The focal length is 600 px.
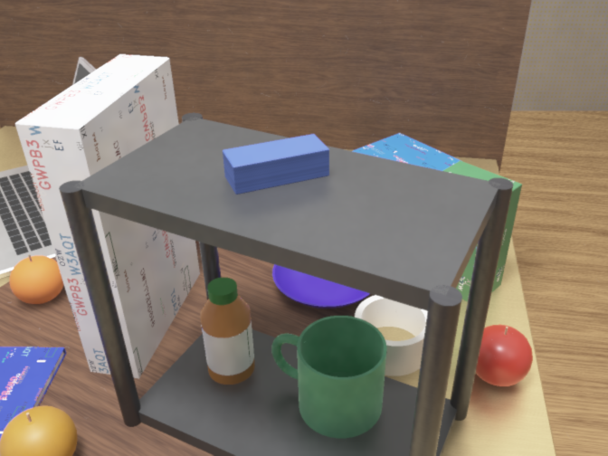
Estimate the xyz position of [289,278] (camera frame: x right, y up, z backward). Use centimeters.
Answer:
(-1.9, -7.0, -83.2)

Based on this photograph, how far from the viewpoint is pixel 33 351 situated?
722 mm

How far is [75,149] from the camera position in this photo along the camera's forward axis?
53.8 centimetres

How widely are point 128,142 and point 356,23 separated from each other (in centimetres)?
58.5

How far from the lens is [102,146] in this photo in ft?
1.857

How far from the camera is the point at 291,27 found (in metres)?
1.077

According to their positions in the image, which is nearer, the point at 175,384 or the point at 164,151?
the point at 164,151

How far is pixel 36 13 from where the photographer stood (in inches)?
45.32

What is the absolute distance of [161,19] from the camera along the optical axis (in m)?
1.113

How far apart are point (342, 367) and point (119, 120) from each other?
351 mm

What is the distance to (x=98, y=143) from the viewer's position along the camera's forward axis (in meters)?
0.558

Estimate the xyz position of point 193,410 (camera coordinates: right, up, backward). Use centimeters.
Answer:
(-11.7, -19.2, -63.5)

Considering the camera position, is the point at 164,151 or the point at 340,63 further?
the point at 340,63

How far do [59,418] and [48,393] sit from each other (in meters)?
0.111

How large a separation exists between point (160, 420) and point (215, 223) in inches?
11.26

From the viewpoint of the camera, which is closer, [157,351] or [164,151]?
[164,151]

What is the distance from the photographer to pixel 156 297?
0.718 metres
